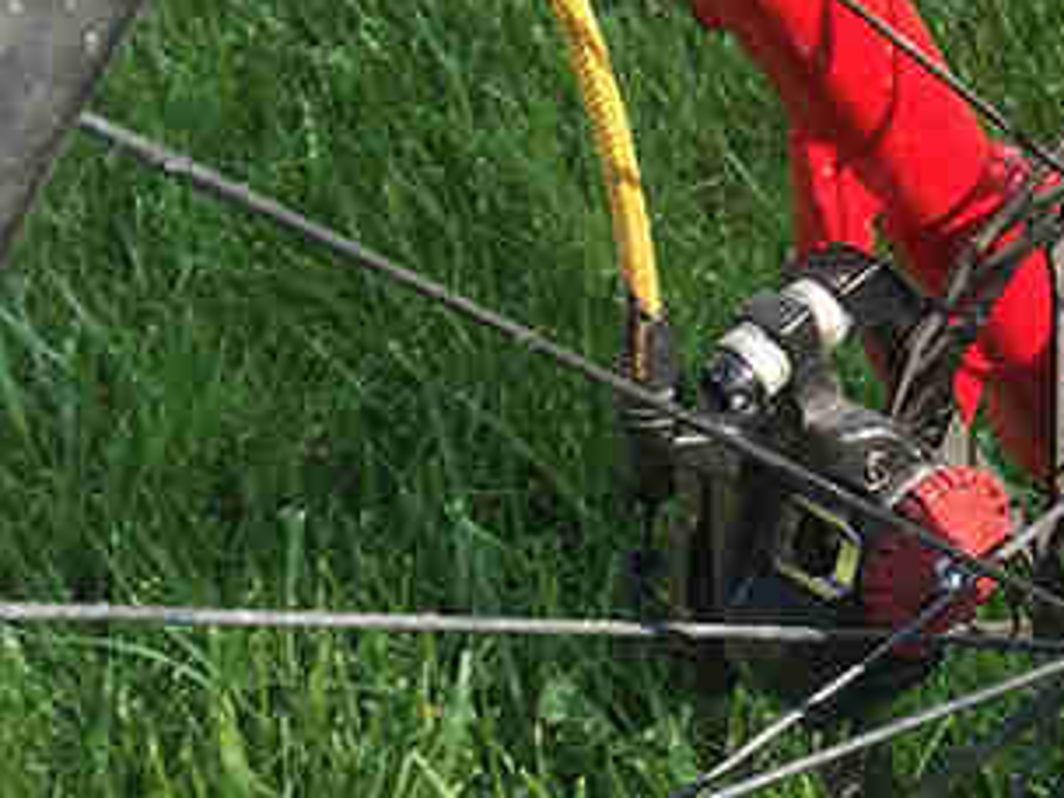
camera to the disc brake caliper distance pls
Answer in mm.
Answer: 876 millimeters
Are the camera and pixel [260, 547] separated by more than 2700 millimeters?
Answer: No
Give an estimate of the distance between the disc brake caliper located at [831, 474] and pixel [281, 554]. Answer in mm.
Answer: 290 millimeters
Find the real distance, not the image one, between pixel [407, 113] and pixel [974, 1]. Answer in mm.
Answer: 164 millimeters
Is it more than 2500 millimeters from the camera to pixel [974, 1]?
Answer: No
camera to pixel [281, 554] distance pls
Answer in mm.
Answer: 1115 millimeters
